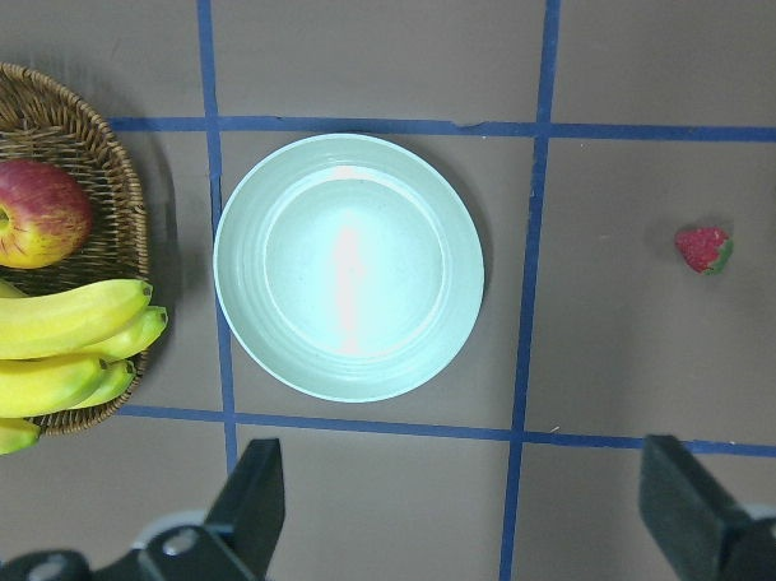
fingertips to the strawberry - 313 mm
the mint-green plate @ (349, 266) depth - 447 mm
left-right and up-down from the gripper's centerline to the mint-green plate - left: 69 mm and up: 7 mm
